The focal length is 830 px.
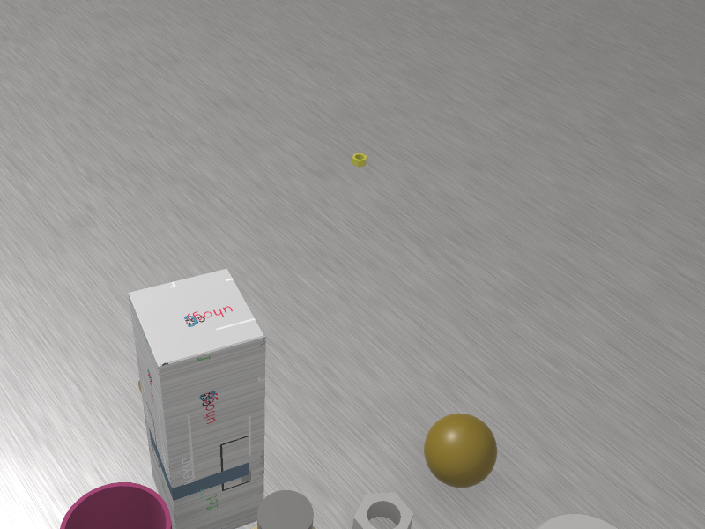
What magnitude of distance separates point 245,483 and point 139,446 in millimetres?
124

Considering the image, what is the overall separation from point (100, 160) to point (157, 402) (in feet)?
1.72

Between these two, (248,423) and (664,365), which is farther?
(664,365)

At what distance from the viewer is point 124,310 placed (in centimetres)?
77.5

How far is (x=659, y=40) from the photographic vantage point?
1.34 meters

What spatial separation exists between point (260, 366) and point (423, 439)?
8.95 inches

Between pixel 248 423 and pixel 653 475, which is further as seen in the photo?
pixel 653 475

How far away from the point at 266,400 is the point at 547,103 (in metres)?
0.65

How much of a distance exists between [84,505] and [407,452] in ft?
0.85

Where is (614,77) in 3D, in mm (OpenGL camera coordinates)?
(388, 277, -1225)

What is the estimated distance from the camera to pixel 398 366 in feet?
2.45

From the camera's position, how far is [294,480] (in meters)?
0.65

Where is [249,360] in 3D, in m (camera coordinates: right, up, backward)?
(-0.062, -0.058, -0.501)

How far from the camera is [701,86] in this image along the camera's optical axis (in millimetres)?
1222

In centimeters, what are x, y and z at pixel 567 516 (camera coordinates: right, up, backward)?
(13.5, -15.8, -52.0)

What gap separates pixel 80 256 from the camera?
0.83 meters

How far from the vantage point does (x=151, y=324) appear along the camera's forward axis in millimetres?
494

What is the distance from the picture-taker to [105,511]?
1.824 ft

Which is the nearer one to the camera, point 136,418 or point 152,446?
point 152,446

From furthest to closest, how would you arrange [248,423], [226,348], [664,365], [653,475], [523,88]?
[523,88] > [664,365] > [653,475] > [248,423] > [226,348]

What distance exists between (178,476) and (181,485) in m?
0.01

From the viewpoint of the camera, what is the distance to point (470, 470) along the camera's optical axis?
2.030 ft

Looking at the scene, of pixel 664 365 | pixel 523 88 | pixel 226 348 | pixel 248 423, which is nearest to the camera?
pixel 226 348
